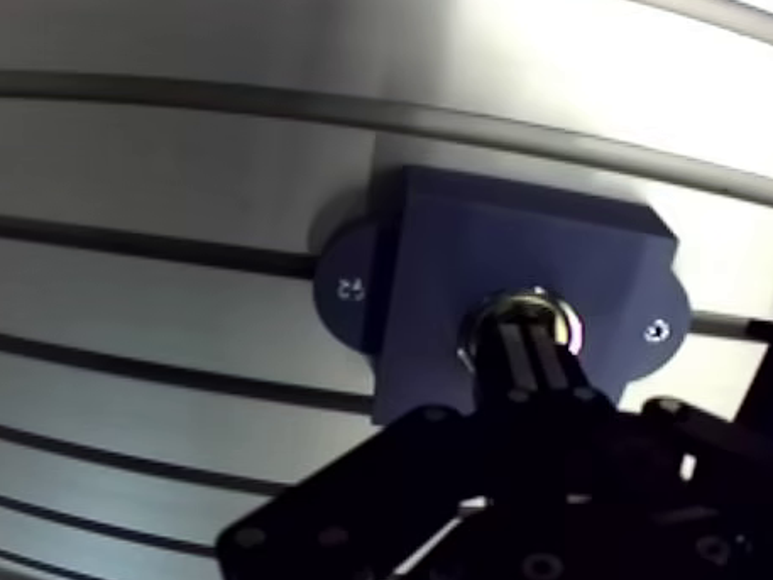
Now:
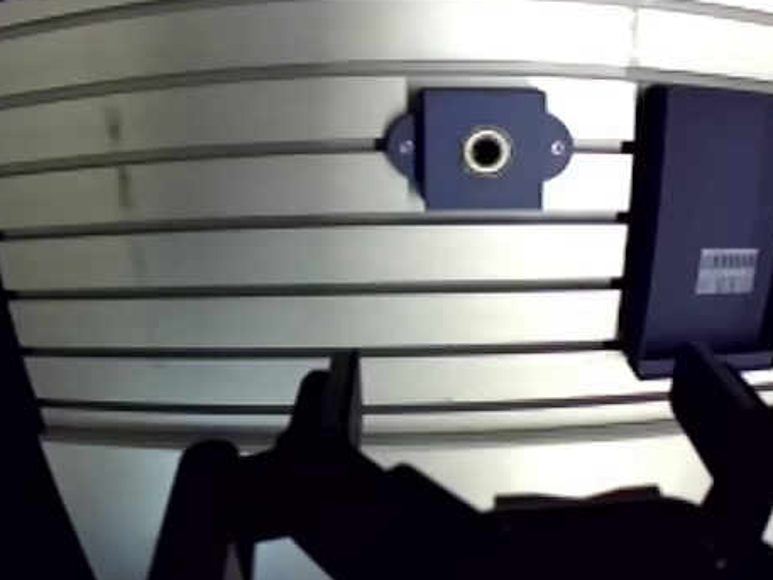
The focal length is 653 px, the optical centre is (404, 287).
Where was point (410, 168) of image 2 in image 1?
[355, 326]
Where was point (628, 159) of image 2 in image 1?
[756, 351]
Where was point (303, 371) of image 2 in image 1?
[154, 559]
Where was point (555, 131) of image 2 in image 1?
[666, 301]
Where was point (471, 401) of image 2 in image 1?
out of view
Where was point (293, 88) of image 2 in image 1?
[131, 125]
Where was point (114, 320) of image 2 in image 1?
out of view
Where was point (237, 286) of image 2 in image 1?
[49, 434]
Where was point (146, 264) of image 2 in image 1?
out of view
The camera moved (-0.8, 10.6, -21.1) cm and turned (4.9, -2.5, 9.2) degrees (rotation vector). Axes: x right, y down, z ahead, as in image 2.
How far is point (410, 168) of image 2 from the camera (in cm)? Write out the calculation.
Same point in image 1: (355, 326)
Lens distortion: small
With the camera's turn undone = (355, 326) rotated by (-4.9, 2.5, -9.2) degrees = (395, 387)
Parallax in y = 387 - 168 = 219 px
Pixels from centre = 387 - 287 = 100 px
Depth = (focal length × move down - pixels from centre × move ahead) / parallax = (653 × 10.6 - 100 × (-21.1)) / 219 = (6921.8 - (-2110)) / 219 = 9031.8 / 219 = 41.2 cm
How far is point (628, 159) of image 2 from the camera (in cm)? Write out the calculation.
Same point in image 1: (756, 351)
Lens distortion: too large to triangulate
Estimated depth ≈ 41.5 cm
